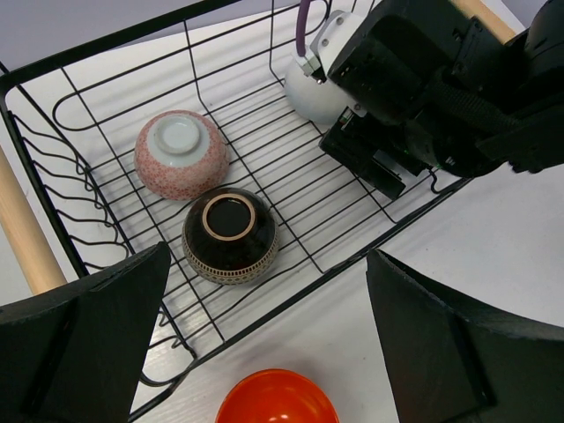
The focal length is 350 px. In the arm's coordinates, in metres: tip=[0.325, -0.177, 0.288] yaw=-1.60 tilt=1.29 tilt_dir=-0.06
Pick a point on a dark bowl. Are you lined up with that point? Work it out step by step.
Dark bowl: pixel (230, 235)
Where the gripper would land if it went straight down: (247, 321)
Gap right in the picture ≈ -0.024 m
Gap up in the picture ≈ 0.072 m
Picture right, in the arm's axes = (cos(yaw), sin(yaw)) = (cos(-1.60), sin(-1.60)) = (-0.029, -1.000)
Picture up, in the arm's axes = (-sin(yaw), cos(yaw)) = (1.000, -0.029)
Move = gap right × picture right + gap up × picture up = -0.024 × (-0.029, -1.000) + 0.072 × (1.000, -0.029) = (0.073, 0.022) m
Goal = tip + move = (0.325, -0.177) + (0.073, 0.022) = (0.398, -0.155) m
Distance to move = √(0.073² + 0.022²) = 0.076 m
Lined up (within 0.02 m)? 0.076 ≥ 0.02, so no
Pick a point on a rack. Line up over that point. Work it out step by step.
Rack: pixel (88, 51)
Where the gripper would land if it went straight down: (247, 321)
Gap right in the picture ≈ -0.172 m
Gap up in the picture ≈ 0.230 m
Picture right, in the arm's axes = (cos(yaw), sin(yaw)) = (cos(-1.60), sin(-1.60)) = (-0.029, -1.000)
Picture up, in the arm's axes = (-sin(yaw), cos(yaw)) = (1.000, -0.029)
Move = gap right × picture right + gap up × picture up = -0.172 × (-0.029, -1.000) + 0.230 × (1.000, -0.029) = (0.235, 0.165) m
Goal = tip + move = (0.325, -0.177) + (0.235, 0.165) = (0.560, -0.012) m
Distance to move = √(0.235² + 0.165²) = 0.287 m
Already lined up (within 0.02 m)? 0.287 ≥ 0.02, so no
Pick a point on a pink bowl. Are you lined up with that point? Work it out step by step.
Pink bowl: pixel (181, 154)
Where the gripper would land if it went straight down: (247, 321)
Gap right in the picture ≈ -0.086 m
Gap up in the picture ≈ 0.168 m
Picture right, in the arm's axes = (cos(yaw), sin(yaw)) = (cos(-1.60), sin(-1.60)) = (-0.029, -1.000)
Picture up, in the arm's axes = (-sin(yaw), cos(yaw)) = (1.000, -0.029)
Move = gap right × picture right + gap up × picture up = -0.086 × (-0.029, -1.000) + 0.168 × (1.000, -0.029) = (0.170, 0.081) m
Goal = tip + move = (0.325, -0.177) + (0.170, 0.081) = (0.495, -0.096) m
Distance to move = √(0.170² + 0.081²) = 0.188 m
Lined up (within 0.02 m)? 0.188 ≥ 0.02, so no
